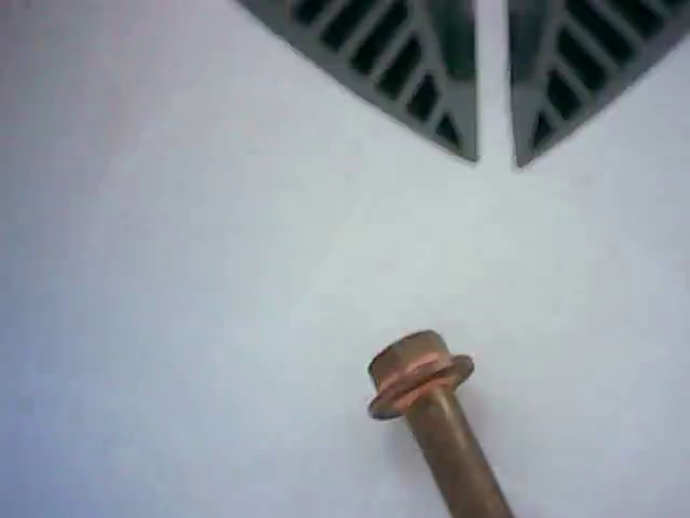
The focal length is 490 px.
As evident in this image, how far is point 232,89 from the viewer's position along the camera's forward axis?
19.2 cm

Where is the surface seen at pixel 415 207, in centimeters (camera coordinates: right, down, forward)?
(3.6, -2.0, 21.3)

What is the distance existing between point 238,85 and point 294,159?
3.6 centimetres

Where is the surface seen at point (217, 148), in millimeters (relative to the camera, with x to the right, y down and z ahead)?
(-48, -43, 202)

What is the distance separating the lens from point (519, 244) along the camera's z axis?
8.65 inches

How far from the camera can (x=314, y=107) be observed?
0.640 ft

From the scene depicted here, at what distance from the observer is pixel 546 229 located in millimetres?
216

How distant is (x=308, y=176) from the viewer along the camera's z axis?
20.7 centimetres

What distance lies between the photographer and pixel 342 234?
218 millimetres

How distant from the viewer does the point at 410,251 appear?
221mm

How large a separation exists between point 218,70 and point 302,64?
32mm

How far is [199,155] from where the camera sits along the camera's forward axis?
0.203m

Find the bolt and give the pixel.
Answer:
(426, 394)

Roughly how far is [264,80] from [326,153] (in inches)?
1.46
